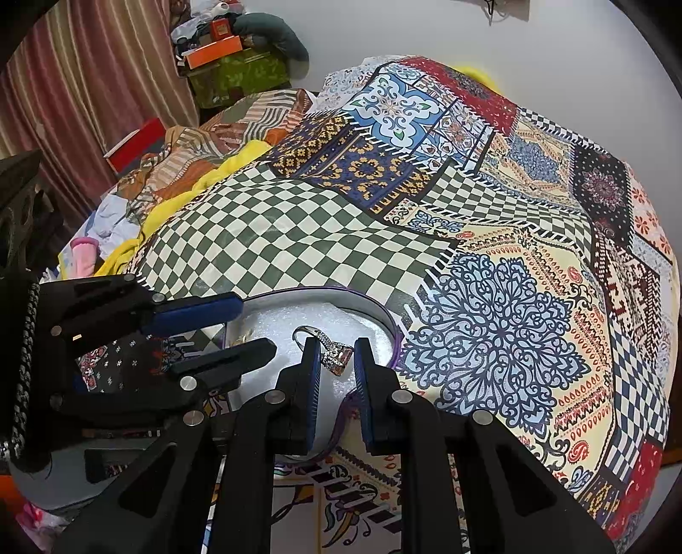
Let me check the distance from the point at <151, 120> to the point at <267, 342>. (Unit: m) ~1.184 meters
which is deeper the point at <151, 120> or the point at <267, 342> the point at <151, 120>
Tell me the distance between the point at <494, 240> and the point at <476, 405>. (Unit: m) ~0.132 meters
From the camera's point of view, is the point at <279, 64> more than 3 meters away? no
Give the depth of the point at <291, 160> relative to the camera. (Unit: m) ~0.283 meters
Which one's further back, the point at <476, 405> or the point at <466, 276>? the point at <466, 276>
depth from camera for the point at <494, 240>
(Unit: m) ~0.185 meters
